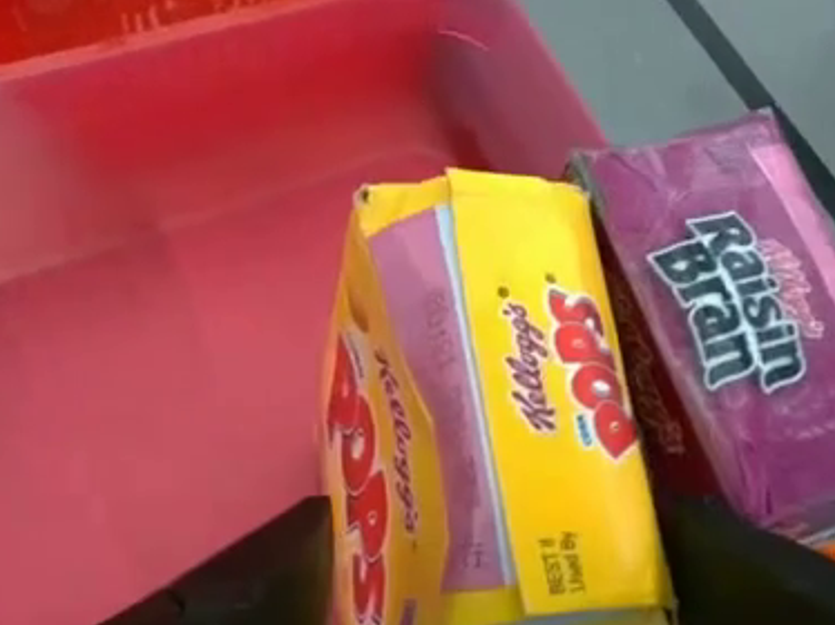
**Compute the x-y correction (end-effector frame, no approach) needed to point the gripper at the purple Raisin Bran box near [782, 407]. Measure in centimeters. Round it. Return JSON. Positive means left and down.**
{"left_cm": -4, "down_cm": -2}

